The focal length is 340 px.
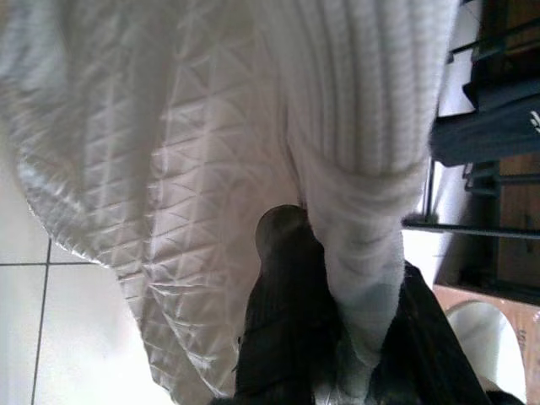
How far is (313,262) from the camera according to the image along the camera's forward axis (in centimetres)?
6.6

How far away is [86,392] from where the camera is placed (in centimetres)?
58.5

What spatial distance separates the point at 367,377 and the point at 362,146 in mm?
43

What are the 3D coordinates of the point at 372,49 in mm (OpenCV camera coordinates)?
(17, -24, 56)

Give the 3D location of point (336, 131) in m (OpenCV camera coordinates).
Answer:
(0.012, -0.012, 0.063)

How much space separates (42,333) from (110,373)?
0.141 meters

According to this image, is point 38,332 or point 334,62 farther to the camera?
point 38,332

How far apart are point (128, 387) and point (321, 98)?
729 millimetres

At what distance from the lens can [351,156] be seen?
2.49 inches

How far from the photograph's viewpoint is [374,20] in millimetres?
54

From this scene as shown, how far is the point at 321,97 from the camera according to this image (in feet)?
0.205

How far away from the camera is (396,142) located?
0.061m

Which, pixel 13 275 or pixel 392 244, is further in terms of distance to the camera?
pixel 13 275

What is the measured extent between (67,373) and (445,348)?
681 mm

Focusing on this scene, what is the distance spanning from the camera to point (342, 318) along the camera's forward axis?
2.42 inches

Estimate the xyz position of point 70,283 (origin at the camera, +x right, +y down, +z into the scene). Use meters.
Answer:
(-0.329, 0.141, 0.555)

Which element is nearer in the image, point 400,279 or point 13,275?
point 400,279

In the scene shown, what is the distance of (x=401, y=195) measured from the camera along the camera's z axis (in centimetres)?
6.2

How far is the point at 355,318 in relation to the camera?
0.197ft
